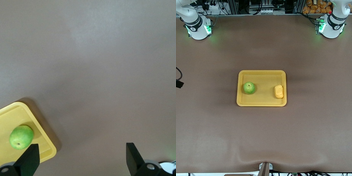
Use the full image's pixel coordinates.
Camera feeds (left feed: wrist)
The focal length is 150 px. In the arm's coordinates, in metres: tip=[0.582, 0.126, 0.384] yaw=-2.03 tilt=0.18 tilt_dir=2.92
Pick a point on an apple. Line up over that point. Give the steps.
Apple: pixel (21, 137)
Where the gripper would land: (83, 78)
Offset right in the picture ≈ -0.220 m
Offset up in the picture ≈ -0.190 m
Picture right, in the arm's axes = (cos(yaw), sin(yaw)) = (cos(-2.03), sin(-2.03)) = (-0.443, -0.896)
Picture up, in the arm's axes = (-sin(yaw), cos(yaw)) = (0.896, -0.443)
Move = offset right × picture right + offset up × picture up = -0.220 × (-0.443, -0.896) + (-0.190) × (0.896, -0.443) = (-0.073, 0.281) m
Goal = tip + move = (0.582, 0.126) + (-0.073, 0.281) = (0.509, 0.407) m
Length of the move = √((-0.073)² + 0.281²) = 0.290 m
Already lined up (within 0.02 m)? 0.290 ≥ 0.02, so no
